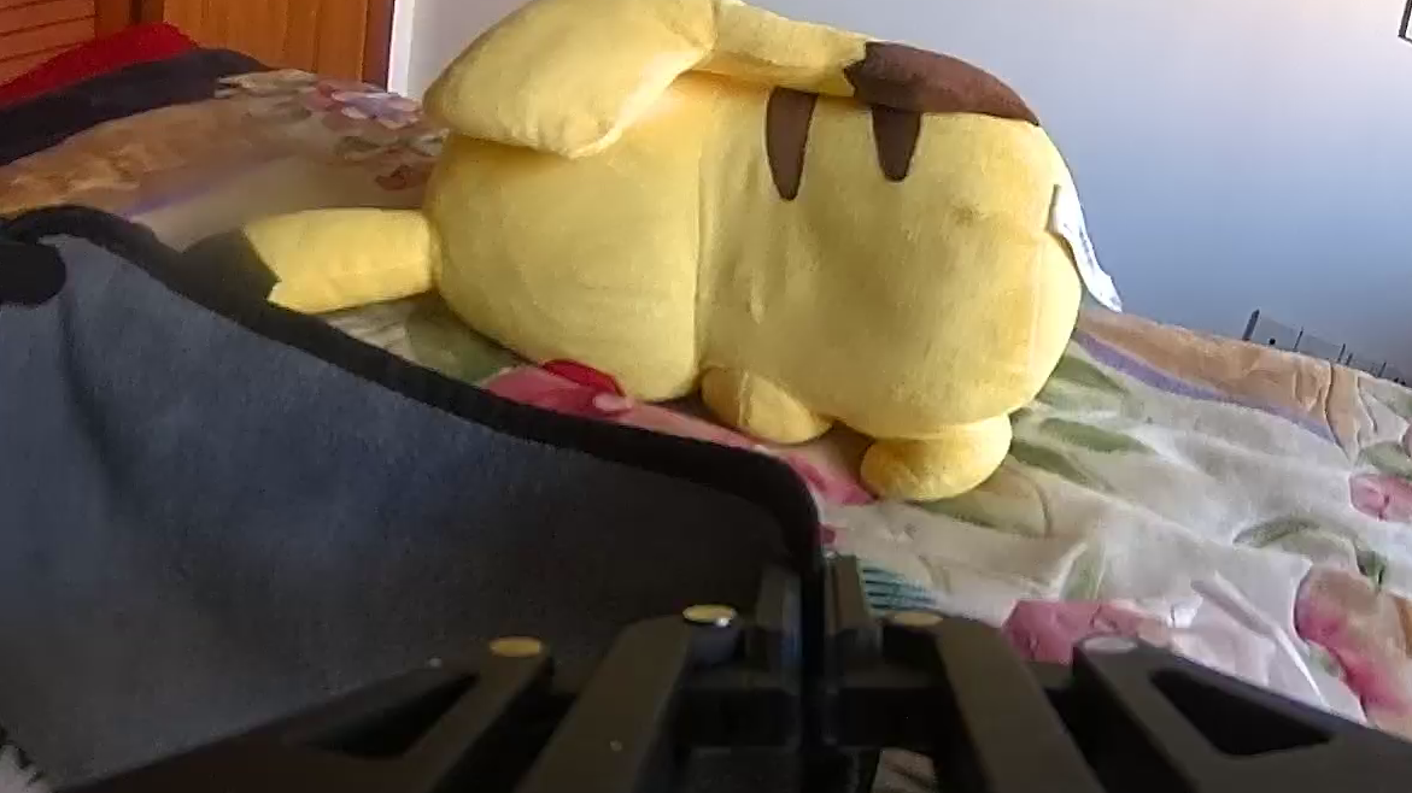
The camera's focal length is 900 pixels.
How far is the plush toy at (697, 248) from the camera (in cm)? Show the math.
Real size ≈ 22.0 cm
Endpoints: (649, 400), (774, 13)
Size in the image = sqrt((774 - 649)^2 + (400 - 13)^2) = 407 px
Depth = focal length * real size / size in the image = 900 * 22.0 / 407 = 48.6 cm
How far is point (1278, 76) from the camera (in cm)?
120.8
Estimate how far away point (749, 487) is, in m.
0.160
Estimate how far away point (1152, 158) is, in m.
1.329
